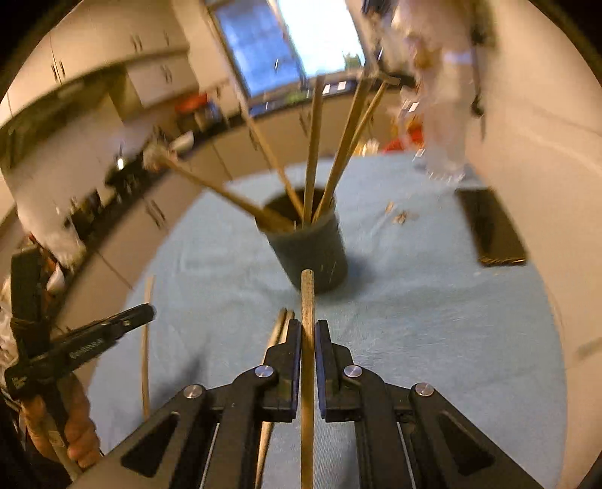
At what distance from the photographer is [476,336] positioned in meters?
0.169

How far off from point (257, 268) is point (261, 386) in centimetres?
25.7

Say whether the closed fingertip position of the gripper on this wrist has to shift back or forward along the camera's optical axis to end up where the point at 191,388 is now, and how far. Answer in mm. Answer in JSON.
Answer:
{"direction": "back", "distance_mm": 63}

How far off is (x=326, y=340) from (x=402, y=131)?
0.402 metres

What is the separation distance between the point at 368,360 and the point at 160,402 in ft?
0.833

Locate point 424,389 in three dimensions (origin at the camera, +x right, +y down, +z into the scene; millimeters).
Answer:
(42, 43, 65)

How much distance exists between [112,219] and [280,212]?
1051mm

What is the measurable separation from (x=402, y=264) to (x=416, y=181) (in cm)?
19.5

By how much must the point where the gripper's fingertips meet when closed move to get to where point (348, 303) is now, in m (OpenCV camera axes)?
(0.045, 0.004, 0.112)

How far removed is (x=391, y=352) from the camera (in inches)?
7.54

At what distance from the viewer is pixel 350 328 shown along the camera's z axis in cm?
22.2

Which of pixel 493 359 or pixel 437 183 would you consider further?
pixel 437 183

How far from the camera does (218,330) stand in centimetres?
26.6

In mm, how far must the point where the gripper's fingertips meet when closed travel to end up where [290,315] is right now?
125

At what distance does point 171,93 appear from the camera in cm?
119.4

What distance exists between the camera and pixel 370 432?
2.02 inches

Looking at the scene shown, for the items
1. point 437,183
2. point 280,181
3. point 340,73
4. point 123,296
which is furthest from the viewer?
point 340,73

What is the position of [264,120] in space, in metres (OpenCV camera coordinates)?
(-0.257, -0.924, 1.243)

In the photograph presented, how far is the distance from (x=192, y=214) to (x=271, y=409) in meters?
0.575

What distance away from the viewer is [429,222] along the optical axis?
28.4cm

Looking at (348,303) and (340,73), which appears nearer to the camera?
(348,303)

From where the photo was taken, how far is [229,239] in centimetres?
39.5

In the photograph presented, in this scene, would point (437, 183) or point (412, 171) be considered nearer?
point (437, 183)

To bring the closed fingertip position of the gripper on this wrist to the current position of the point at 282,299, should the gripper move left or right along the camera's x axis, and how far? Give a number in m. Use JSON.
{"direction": "left", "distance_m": 0.027}

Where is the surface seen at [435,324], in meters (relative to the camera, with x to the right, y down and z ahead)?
(0.126, 0.057, 0.194)

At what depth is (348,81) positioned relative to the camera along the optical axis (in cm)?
133.2

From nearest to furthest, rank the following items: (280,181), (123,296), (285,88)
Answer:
(280,181) < (123,296) < (285,88)
